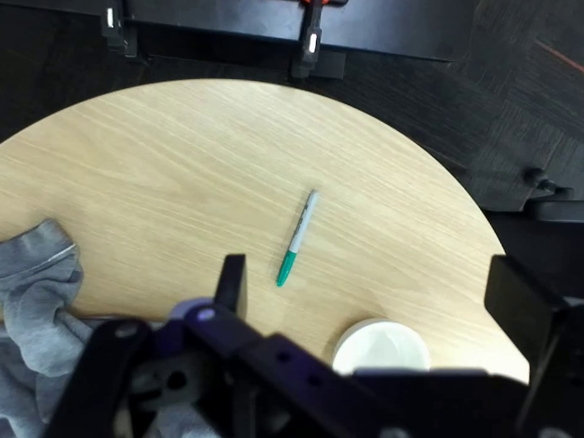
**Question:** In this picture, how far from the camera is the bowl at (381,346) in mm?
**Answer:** 634 millimetres

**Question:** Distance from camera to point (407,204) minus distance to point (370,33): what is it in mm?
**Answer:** 89 millimetres

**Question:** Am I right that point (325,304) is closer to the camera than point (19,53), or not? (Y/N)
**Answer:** Y

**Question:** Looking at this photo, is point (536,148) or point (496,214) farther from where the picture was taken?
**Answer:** point (536,148)

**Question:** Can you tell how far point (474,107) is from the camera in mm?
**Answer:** 1470 millimetres

